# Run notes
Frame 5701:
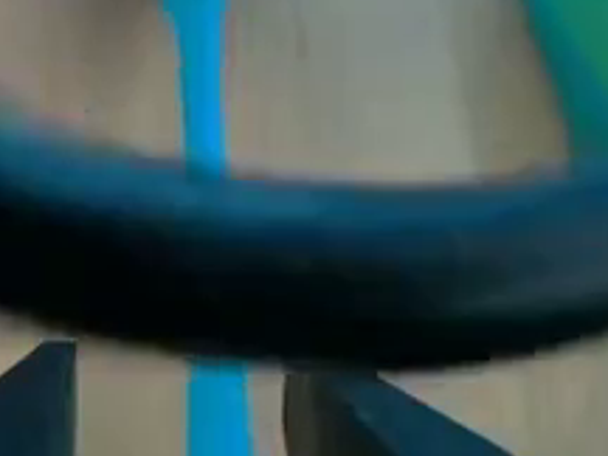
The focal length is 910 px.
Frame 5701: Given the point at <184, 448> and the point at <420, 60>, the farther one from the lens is the point at <420, 60>.
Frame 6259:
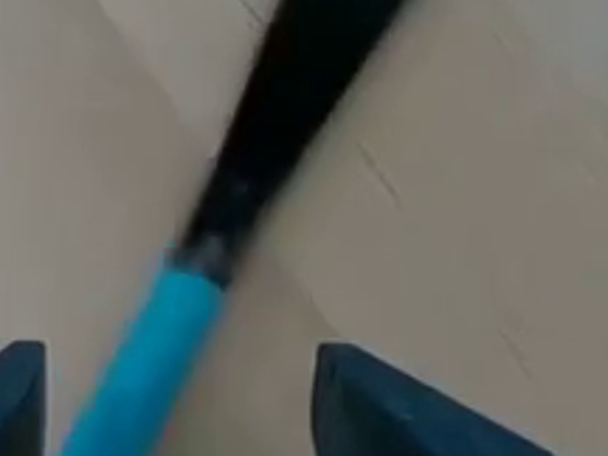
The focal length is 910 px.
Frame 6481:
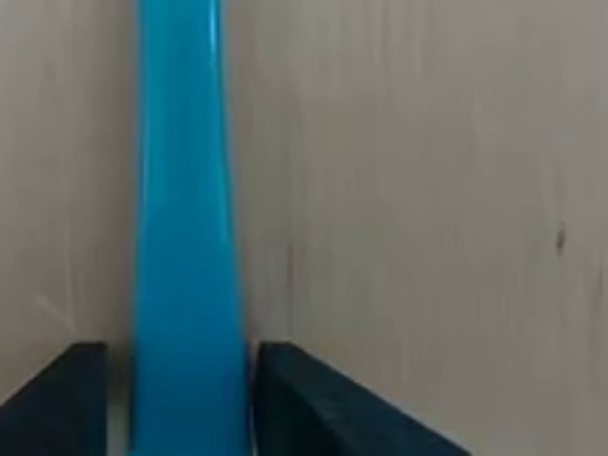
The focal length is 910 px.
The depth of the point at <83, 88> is 10 cm.
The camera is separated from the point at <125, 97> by 11 cm.
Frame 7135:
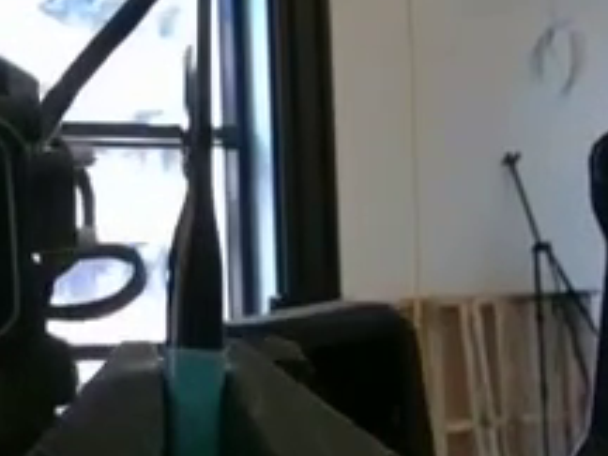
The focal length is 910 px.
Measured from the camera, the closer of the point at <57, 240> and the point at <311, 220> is the point at <57, 240>.
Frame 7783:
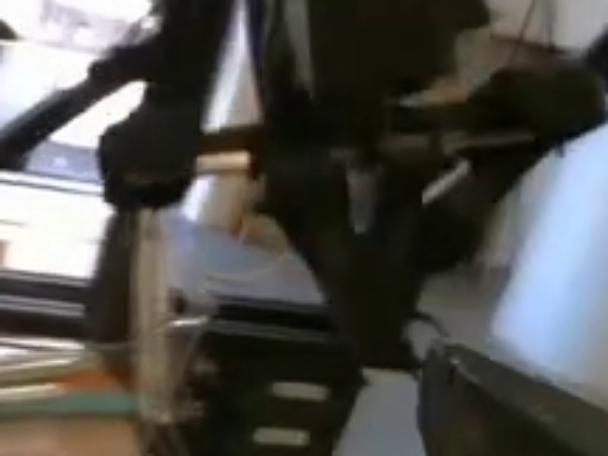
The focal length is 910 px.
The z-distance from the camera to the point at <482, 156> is 38 cm.
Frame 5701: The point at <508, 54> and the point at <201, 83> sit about 8 cm from each other.
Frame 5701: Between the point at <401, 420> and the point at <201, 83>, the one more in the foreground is the point at <401, 420>.
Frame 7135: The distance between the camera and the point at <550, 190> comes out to 353 cm.
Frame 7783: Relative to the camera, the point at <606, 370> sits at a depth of 331 cm.
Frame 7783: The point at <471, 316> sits 370 cm from the camera.
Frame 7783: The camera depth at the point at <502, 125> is 38 cm.
